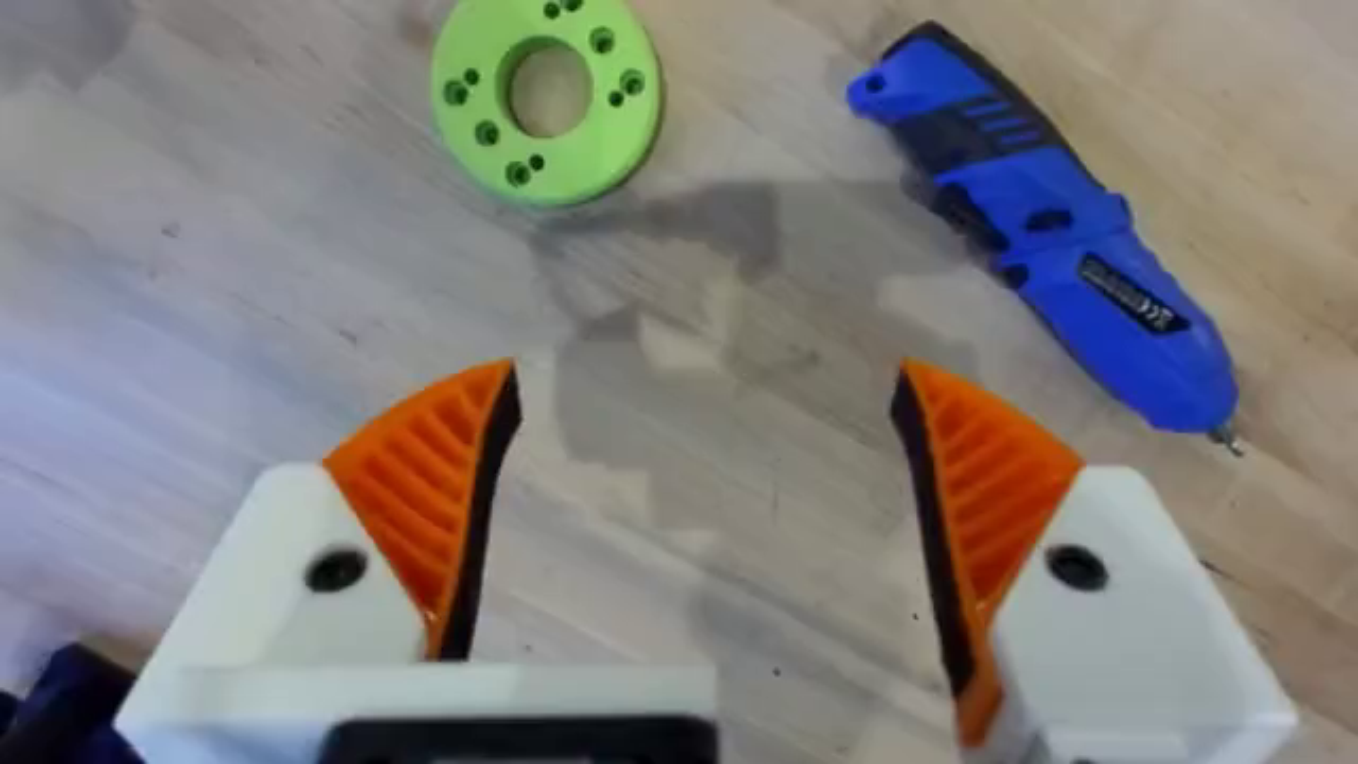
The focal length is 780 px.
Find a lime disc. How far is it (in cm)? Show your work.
Location: (548, 96)
Edge pixels: (433, 102), (660, 102)
Apparent size = 660 - 433 = 227 px
Real size ~ 9.0 cm
Depth = focal length * real size / apparent size = 780 * 9.0 / 227 = 30.9 cm
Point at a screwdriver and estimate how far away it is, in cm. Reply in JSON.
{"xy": [1038, 213], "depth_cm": 30.1}
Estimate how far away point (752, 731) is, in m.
0.38
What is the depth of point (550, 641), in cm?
36.8
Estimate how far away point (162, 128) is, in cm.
32.5
